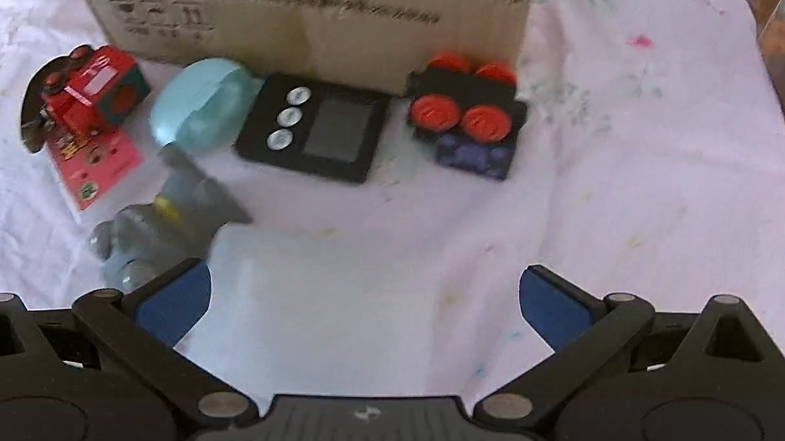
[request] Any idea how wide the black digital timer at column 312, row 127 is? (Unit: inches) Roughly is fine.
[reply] Edge to edge, the black digital timer at column 312, row 127 spans 3 in.
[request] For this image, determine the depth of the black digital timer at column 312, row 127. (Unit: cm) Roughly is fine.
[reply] The depth of the black digital timer at column 312, row 127 is 23 cm.
